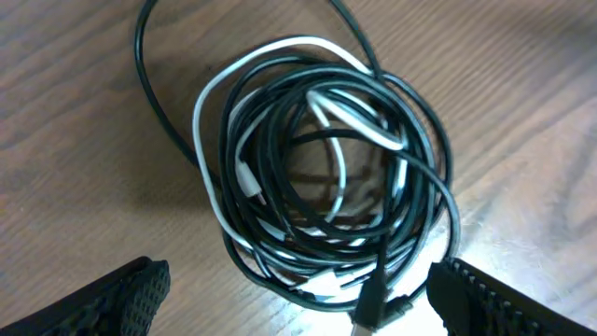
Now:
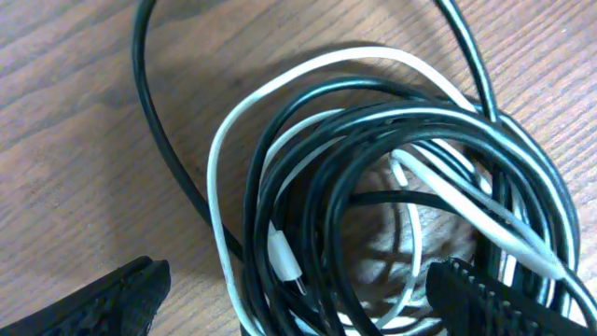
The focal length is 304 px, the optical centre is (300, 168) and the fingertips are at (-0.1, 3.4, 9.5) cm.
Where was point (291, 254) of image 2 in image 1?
[253, 176]
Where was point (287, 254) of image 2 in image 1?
[250, 177]
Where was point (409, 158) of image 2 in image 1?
[323, 100]
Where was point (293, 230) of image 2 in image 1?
[254, 162]
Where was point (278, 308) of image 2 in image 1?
[247, 215]
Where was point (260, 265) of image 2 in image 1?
[232, 186]
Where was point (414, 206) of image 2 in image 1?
[337, 141]
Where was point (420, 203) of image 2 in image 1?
[339, 136]
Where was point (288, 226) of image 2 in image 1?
[252, 161]
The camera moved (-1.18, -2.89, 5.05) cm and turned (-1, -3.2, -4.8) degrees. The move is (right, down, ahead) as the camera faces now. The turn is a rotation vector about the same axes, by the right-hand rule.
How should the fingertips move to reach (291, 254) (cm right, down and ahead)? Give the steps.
Same point in image 1: (253, 176)
Lens distortion: small
Without the rotation = (253, 176) rotated by (1, 3.2, 4.8) degrees = (270, 167)
Disparity in y = 167 - 254 = -87 px
Pixels from centre = 167 - 168 = -1 px
Depth = (focal length * move down - pixels from centre * move ahead) / disparity = (304 * (-2.89) - (-1) * 5.05) / (-87) = (-878.56 - (-5.05)) / (-87) = -873.51 / (-87) = 10.0 cm
Right of the camera = (x - centre x) * depth / focal length = (291 - 300) * 10.0 / 304 = -0.3 cm
Down from the camera = (y - centre y) * depth / focal length = (254 - 168) * 10.0 / 304 = 2.8 cm
Offset = (right, down, depth) - fingertips = (-0.3, 2.8, 10.0) - (-0.1, 3.4, 9.5) = (-0.2, -0.6, 0.5) cm
Between the fingers? maybe
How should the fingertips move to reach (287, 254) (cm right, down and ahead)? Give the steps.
Same point in image 1: (250, 177)
Lens distortion: small
Without the rotation = (250, 177) rotated by (1, 3.2, 4.8) degrees = (267, 168)
Disparity in y = 168 - 254 = -86 px
Pixels from centre = 168 - 168 = 0 px
Depth = (focal length * move down - pixels from centre * move ahead) / disparity = (304 * (-2.89) - 0 * 5.05) / (-86) = (-878.56 - 0) / (-86) = -878.56 / (-86) = 10.2 cm
Right of the camera = (x - centre x) * depth / focal length = (287 - 300) * 10.2 / 304 = -0.4 cm
Down from the camera = (y - centre y) * depth / focal length = (254 - 168) * 10.2 / 304 = 2.9 cm
Offset = (right, down, depth) - fingertips = (-0.4, 2.9, 10.2) - (-0.1, 3.4, 9.5) = (-0.3, -0.5, 0.7) cm
Between the fingers? maybe
